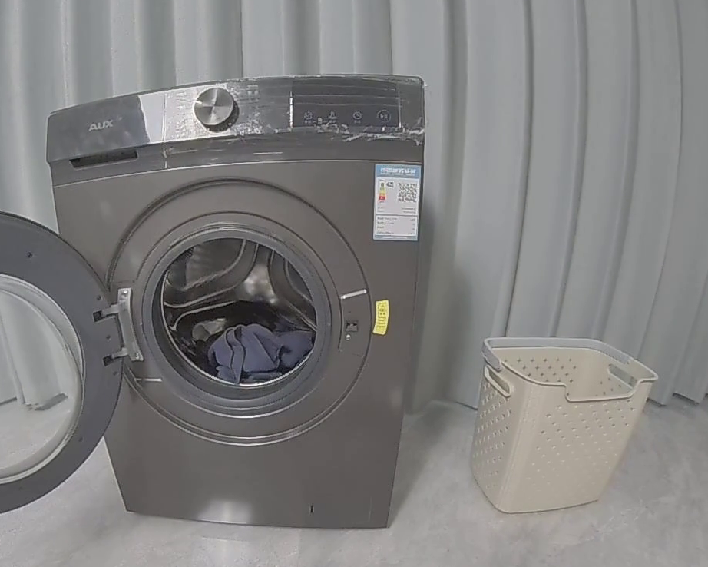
Measure the spot at pixel [442, 543] to the machine at [242, 299], straight line.
70.1cm
What's the range from the camera to the clothes at [256, 351]?
74.9cm
How far would I have to move to get from the clothes at [256, 351] to the basket at [557, 422] in a straight line?
63.4cm
What is the distance between the camera and the spot at pixel [449, 330]?
127.9cm
Can you tell if the machine at [242, 299] is more than 200cm away from the camera? Return a boolean.
false
Please report the distance between the lens and the spot at pixel [646, 361].
134.4cm
Find the distance between the spot at pixel [568, 518] and the spot at pixel [604, 79].
123.7cm
Relative to the camera, is the spot at pixel [604, 79] farther off than the basket at [557, 422]? Return a boolean.
true
